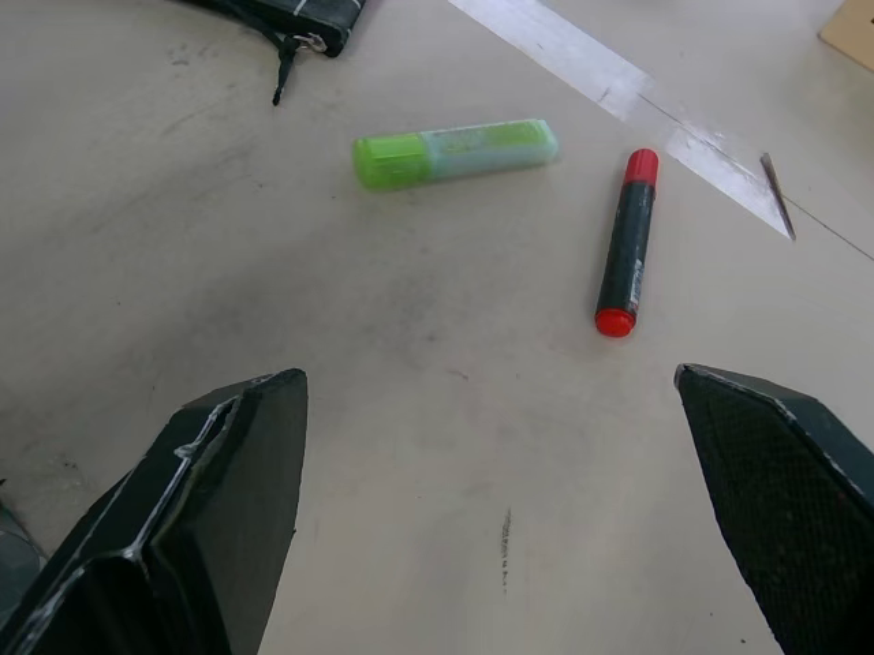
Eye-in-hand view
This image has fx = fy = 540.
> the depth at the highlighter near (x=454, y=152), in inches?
9.2 in.
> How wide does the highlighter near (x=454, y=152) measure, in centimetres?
roughly 2.2 cm
